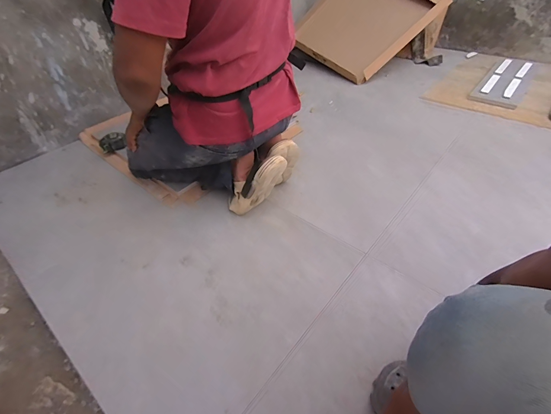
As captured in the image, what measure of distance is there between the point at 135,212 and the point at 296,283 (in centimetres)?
54.8

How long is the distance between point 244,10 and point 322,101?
865 millimetres

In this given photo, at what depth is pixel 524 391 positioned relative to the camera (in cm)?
15.4

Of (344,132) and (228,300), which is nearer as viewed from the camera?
(228,300)

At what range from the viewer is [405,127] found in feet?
3.95

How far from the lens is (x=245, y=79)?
0.63 metres

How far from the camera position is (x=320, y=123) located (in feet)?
4.11

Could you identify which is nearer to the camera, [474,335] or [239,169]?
[474,335]

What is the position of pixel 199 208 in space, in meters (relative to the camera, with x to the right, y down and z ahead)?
(-0.228, 0.003, 0.896)

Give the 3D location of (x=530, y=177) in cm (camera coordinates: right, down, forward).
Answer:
(77.3, -8.9, 91.1)

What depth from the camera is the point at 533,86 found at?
1.32 metres

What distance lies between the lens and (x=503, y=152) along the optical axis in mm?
1001

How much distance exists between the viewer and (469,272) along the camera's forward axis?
703 millimetres

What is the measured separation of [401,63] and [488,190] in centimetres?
100.3

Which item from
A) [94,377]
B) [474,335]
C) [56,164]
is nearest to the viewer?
[474,335]

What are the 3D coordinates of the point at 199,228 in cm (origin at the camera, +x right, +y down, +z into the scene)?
(-21.4, 6.0, 84.3)

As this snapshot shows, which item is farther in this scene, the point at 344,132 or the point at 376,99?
the point at 376,99

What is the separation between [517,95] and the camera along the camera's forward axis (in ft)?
4.21

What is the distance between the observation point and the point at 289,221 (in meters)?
0.83

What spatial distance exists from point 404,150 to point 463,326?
3.237 ft

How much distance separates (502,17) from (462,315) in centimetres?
195.7

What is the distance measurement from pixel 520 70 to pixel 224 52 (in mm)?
1580

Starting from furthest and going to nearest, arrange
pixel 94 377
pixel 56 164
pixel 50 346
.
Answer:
pixel 56 164 > pixel 50 346 > pixel 94 377
